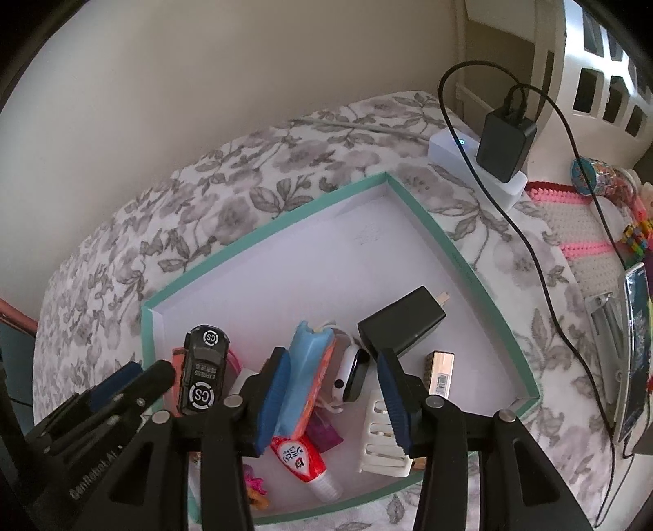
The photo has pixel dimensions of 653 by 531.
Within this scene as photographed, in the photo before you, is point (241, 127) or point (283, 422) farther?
point (241, 127)

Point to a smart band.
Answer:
[351,372]

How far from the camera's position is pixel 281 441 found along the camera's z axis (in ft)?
0.49

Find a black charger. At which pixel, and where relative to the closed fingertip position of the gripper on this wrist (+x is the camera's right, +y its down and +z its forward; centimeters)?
(402, 323), offset (4.2, -1.5, 1.6)

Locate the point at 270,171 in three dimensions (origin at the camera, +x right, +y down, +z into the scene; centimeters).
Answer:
(-7.9, -15.1, 29.5)

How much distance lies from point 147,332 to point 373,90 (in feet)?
1.69

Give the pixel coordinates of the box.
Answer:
(469, 266)

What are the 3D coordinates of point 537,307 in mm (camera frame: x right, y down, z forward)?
(179, 17, 163)

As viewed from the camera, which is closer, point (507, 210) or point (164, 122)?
point (507, 210)

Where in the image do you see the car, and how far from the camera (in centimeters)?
(204, 372), 14.7 centimeters

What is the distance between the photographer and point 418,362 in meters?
0.17

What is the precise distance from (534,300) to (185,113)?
0.57m

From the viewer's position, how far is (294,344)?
133 mm

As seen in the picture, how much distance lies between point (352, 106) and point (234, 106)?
8.25 inches

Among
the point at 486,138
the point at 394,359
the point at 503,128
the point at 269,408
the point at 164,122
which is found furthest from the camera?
the point at 164,122

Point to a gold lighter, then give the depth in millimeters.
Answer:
(439, 370), 146 millimeters

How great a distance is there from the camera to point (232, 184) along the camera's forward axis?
0.30 meters

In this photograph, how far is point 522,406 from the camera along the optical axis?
0.12 m

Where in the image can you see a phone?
(635, 347)

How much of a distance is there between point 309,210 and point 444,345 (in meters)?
0.16

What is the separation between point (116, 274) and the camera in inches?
11.87

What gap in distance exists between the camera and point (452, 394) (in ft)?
0.51

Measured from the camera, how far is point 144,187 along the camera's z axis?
0.40 meters
